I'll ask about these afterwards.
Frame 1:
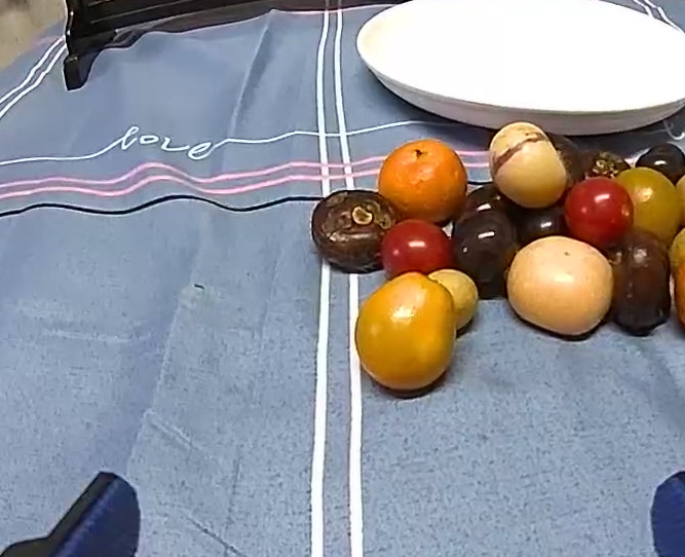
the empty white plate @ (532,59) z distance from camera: 456 mm
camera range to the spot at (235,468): 216 mm
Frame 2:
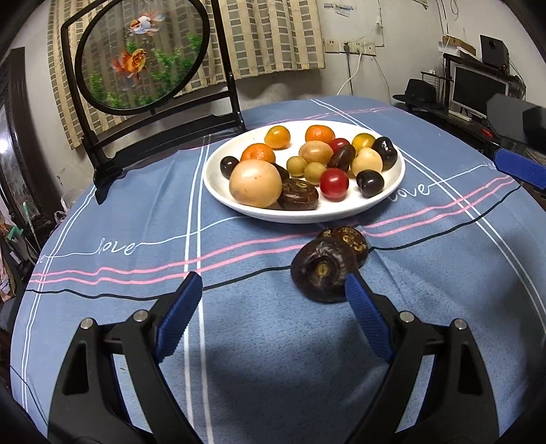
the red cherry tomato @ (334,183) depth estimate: 200 mm
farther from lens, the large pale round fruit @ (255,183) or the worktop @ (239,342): the large pale round fruit
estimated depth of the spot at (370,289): 90 mm
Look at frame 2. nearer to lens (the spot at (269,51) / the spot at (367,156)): the spot at (367,156)
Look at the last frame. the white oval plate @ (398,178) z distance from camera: 182 mm
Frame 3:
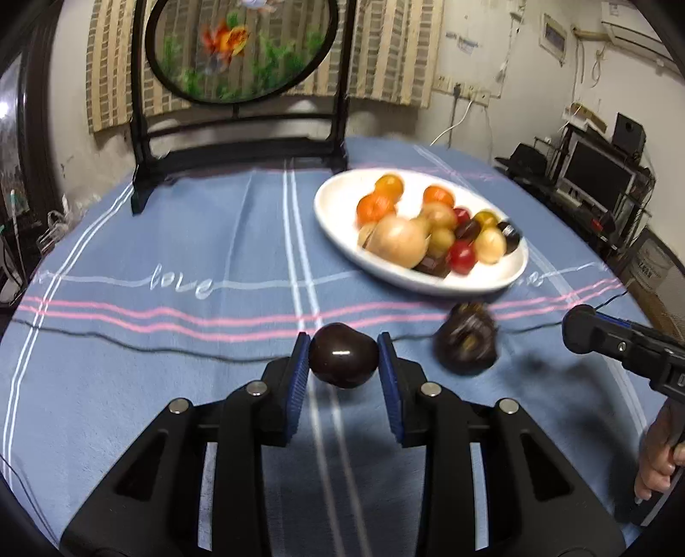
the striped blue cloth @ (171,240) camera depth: 251 mm
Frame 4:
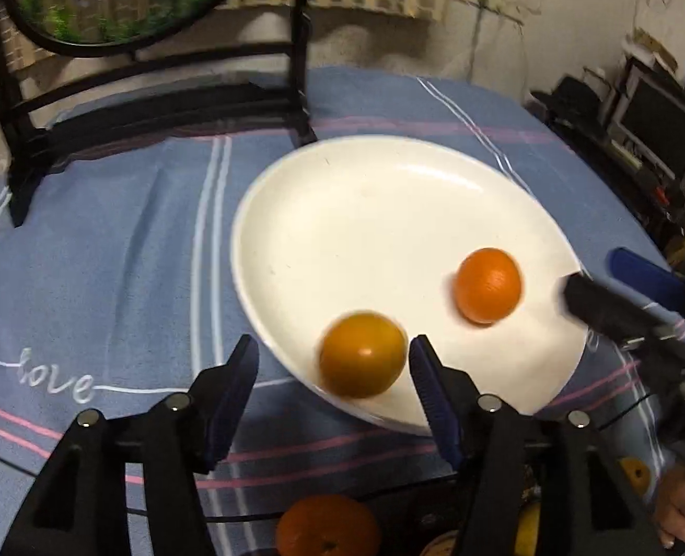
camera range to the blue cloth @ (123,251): 199 mm
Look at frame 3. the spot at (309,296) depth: 216 mm
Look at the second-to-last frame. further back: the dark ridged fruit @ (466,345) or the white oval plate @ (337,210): the white oval plate
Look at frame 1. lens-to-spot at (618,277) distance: 235 mm
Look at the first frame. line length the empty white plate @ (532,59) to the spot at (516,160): 240 mm
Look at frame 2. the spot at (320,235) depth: 165 mm
